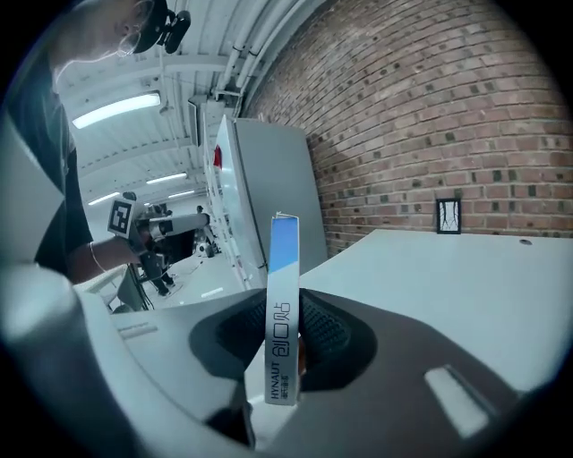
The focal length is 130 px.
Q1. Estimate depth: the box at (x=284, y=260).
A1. 3.9 in

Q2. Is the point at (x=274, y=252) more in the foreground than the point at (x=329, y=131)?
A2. Yep

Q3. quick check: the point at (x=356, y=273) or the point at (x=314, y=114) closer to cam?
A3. The point at (x=356, y=273)

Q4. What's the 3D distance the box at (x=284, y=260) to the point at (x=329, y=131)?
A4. 38.5 in

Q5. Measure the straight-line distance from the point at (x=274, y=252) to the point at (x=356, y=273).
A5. 15.3 in

